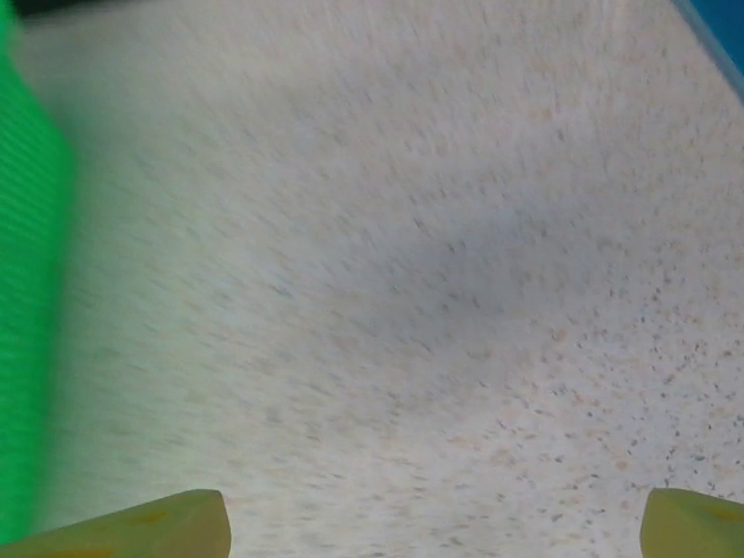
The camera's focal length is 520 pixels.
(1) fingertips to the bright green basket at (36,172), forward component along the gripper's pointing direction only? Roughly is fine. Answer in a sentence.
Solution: Measured along the approach axis, the fingertips are short of the bright green basket at (36,172) by 0.22 m.
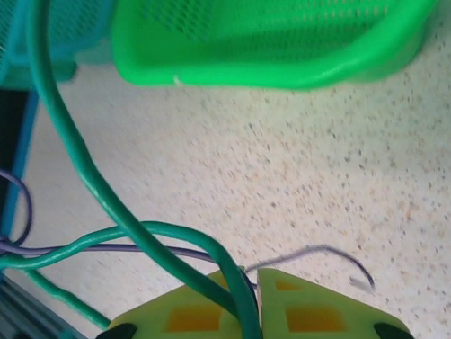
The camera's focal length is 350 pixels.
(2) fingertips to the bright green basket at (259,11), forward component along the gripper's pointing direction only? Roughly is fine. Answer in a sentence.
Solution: Measured along the approach axis, the fingertips are short of the bright green basket at (259,11) by 0.28 m.
